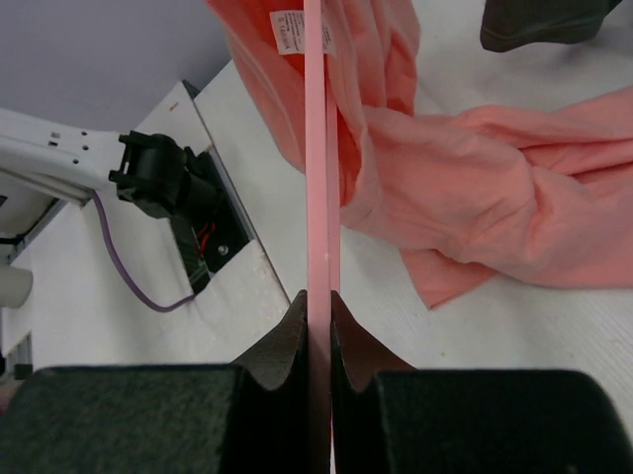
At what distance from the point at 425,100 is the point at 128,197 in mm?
365

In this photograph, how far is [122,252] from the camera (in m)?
0.65

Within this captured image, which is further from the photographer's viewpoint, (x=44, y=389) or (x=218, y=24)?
(x=218, y=24)

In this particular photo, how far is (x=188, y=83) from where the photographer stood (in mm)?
716

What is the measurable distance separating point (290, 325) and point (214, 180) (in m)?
0.51

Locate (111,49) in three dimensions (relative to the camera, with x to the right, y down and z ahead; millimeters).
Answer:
(-346, -314, 624)

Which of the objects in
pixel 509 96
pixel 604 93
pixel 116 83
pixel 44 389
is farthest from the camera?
pixel 116 83

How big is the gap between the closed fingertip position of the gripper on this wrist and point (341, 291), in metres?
0.28

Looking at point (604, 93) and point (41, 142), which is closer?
point (604, 93)

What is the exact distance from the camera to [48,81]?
2.030 feet

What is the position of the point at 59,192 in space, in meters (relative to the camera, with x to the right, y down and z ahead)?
(-0.501, -0.097, 0.729)

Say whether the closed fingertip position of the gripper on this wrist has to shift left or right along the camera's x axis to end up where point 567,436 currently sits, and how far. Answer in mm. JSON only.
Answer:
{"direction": "right", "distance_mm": 21}

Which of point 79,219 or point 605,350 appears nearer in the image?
point 605,350

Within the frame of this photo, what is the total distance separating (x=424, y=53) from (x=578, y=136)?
0.740ft

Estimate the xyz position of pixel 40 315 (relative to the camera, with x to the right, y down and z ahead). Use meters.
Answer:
(-0.538, 0.137, 0.727)

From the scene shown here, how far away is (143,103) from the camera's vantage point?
71.4cm

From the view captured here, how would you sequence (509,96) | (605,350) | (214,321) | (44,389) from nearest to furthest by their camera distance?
1. (44,389)
2. (605,350)
3. (509,96)
4. (214,321)

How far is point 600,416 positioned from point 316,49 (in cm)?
13.2

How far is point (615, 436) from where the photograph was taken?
0.101 feet

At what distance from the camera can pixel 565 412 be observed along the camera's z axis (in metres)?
0.03

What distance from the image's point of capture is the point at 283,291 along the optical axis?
46.5cm

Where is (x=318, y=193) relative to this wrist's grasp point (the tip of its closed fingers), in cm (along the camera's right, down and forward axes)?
(0.0, -3.3, -3.1)

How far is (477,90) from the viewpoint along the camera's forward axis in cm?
41.5

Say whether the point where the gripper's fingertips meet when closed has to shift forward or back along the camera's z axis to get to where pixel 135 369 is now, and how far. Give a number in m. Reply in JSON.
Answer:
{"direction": "back", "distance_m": 0.115}

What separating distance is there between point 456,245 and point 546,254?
0.213 ft

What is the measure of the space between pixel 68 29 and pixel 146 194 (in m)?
0.35

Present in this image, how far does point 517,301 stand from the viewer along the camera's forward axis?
1.104ft
